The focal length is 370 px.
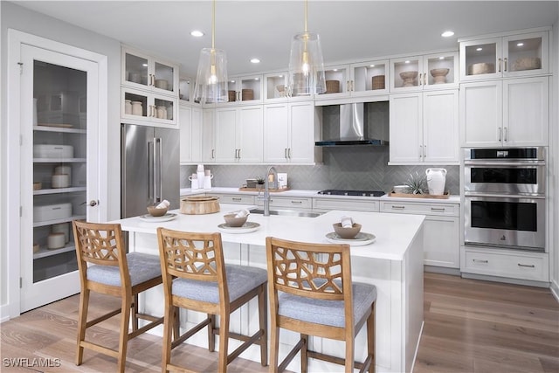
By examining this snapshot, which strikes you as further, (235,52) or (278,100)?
(278,100)

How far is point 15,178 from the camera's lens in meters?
3.16

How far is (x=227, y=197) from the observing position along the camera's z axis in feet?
18.5

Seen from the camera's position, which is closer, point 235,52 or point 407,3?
point 407,3

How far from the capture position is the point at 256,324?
2.46m

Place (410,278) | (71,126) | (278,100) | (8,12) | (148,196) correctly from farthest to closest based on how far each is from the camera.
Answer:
(278,100)
(148,196)
(71,126)
(8,12)
(410,278)

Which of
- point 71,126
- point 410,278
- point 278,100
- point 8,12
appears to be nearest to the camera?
point 410,278

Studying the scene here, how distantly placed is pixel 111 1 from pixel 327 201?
3.29m

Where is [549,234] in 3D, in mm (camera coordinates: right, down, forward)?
(2797, 497, 3779)

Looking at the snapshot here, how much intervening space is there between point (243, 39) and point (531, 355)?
3.90 meters

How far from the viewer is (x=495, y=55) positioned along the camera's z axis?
4.05m

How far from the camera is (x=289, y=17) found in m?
3.47

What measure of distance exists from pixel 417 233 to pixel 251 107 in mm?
3907

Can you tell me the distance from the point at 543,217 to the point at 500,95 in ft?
4.49

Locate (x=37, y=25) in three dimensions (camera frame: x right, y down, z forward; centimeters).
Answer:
(-219, -146, 332)

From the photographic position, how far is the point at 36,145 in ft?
11.0

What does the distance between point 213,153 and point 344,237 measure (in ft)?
14.4

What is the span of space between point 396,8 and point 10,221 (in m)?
3.87

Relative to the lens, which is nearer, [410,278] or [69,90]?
[410,278]

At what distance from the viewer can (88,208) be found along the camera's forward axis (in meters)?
3.82

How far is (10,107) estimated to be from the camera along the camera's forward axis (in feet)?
10.2

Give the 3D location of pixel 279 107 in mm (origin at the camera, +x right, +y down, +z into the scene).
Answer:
(-7, -1176, 5465)

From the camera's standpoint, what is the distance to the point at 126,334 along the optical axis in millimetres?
2230
